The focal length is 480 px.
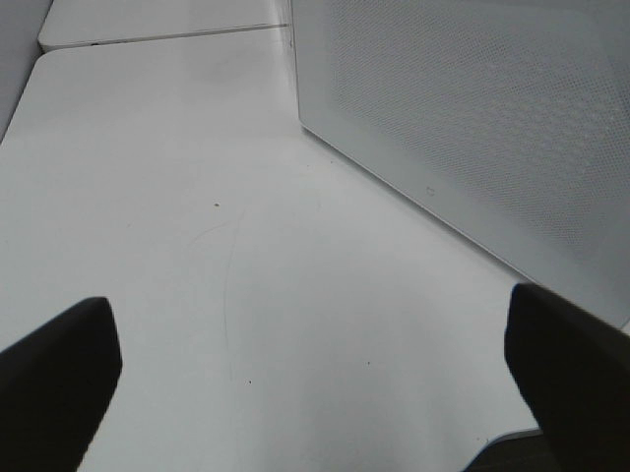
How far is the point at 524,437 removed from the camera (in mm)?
324

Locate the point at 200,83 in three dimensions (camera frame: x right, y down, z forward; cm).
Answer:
(-14.1, -16.4, 60.8)

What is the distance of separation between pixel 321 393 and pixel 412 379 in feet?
0.219

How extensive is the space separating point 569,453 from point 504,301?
0.307 metres

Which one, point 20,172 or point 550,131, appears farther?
point 20,172

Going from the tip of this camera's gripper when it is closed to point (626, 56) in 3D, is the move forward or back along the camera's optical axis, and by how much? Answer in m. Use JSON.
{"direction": "forward", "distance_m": 0.117}

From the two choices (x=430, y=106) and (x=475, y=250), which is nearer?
(x=430, y=106)

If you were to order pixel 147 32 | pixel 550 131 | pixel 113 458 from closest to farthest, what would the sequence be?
1. pixel 550 131
2. pixel 113 458
3. pixel 147 32

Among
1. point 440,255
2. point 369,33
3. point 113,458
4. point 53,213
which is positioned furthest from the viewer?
point 53,213

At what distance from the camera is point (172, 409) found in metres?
0.349

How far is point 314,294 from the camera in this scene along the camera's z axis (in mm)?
402

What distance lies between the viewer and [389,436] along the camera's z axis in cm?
32.8

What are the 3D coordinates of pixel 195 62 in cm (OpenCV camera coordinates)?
(-15.4, -19.9, 63.8)

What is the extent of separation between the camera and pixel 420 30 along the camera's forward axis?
13.08 inches

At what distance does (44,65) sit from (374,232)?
515mm

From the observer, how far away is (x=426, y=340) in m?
0.370

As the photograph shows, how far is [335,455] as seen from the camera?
1.058 ft

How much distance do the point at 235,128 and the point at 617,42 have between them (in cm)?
38.8

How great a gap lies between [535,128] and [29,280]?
0.422 meters

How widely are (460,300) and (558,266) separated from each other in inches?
3.01

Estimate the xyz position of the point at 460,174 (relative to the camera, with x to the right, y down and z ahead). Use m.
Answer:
(0.115, -0.031, 0.380)

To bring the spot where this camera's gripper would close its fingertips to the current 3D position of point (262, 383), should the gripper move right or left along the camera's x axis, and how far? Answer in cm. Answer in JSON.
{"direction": "left", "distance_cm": 3.7}

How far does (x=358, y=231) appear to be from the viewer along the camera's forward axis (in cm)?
44.1

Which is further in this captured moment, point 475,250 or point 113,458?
point 475,250

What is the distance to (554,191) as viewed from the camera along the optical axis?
31.6 cm

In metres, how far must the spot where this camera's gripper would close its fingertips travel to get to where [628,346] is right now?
0.066

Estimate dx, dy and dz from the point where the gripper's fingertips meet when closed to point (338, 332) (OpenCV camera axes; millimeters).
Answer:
(19, 61, 258)
